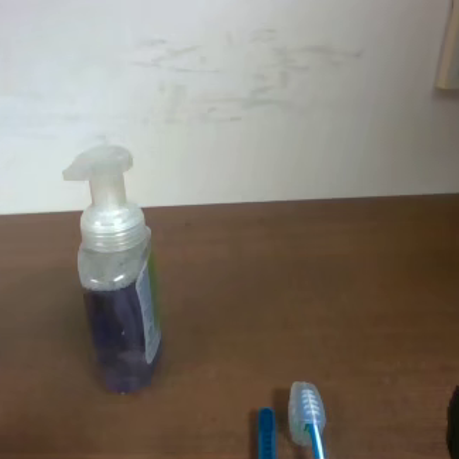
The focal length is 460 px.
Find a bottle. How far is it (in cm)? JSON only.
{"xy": [116, 267], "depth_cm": 28.6}
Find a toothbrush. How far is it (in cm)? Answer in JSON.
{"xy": [304, 404], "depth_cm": 28.9}
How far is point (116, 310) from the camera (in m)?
0.294
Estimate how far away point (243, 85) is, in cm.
55.5
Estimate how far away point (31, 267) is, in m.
0.496
